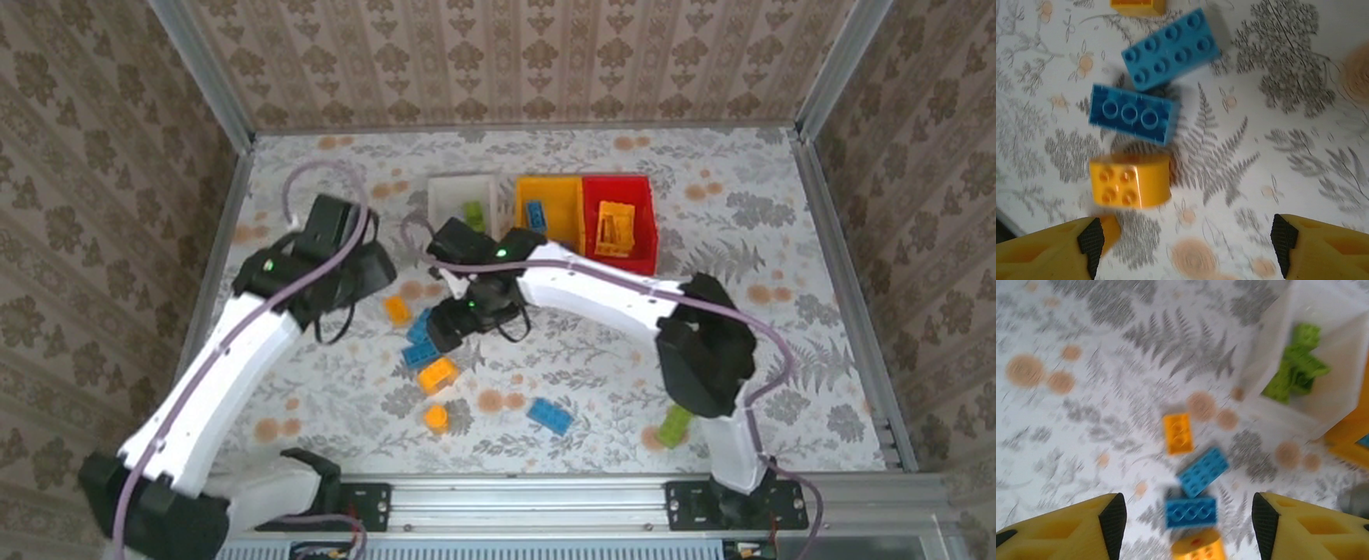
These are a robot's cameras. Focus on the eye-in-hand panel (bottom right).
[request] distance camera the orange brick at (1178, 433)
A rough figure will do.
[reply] That's 11in.
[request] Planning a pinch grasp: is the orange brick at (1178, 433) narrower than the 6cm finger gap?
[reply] yes
